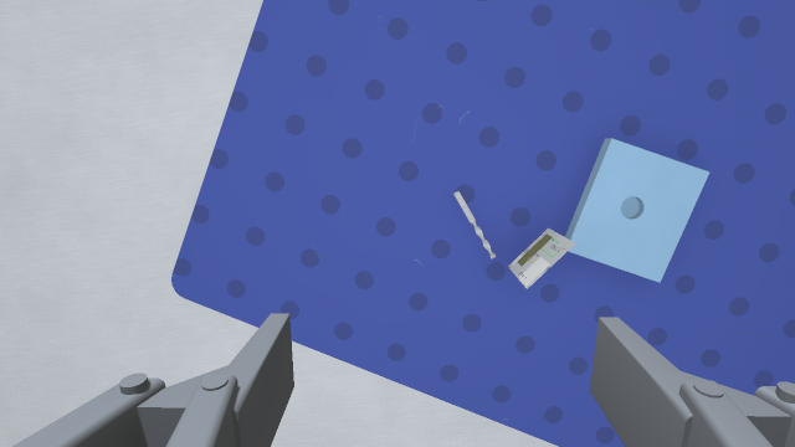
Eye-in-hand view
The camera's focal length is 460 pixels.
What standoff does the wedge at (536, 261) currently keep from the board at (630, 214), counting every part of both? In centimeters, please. 0.4 cm
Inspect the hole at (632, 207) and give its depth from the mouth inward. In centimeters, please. 0.7 cm
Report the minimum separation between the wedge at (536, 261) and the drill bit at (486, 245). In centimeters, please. 1.2 cm
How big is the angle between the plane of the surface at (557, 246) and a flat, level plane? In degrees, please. 90 degrees
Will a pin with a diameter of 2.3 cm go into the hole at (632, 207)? No
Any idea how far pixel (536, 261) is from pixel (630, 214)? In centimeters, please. 8.2 cm
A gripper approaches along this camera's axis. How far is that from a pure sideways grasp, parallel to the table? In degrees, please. 81 degrees
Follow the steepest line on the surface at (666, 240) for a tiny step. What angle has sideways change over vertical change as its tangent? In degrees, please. 90 degrees
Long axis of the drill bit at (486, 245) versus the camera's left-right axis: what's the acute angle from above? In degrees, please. 59 degrees
